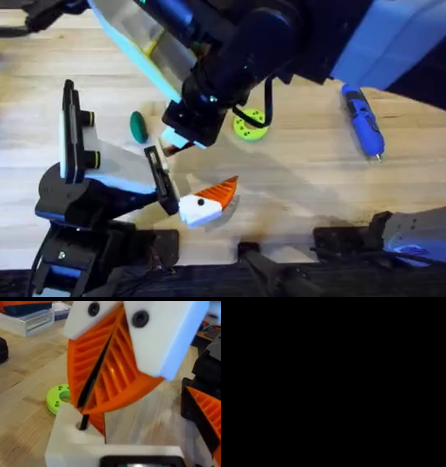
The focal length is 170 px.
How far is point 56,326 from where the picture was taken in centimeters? 67.8
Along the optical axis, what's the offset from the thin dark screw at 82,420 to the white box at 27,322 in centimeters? 38.8
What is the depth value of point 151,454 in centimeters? 8.4
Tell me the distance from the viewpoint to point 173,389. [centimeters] 52.2
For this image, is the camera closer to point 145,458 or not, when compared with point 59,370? yes
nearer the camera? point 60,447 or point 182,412 point 60,447
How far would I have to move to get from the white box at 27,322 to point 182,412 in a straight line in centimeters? 54.7
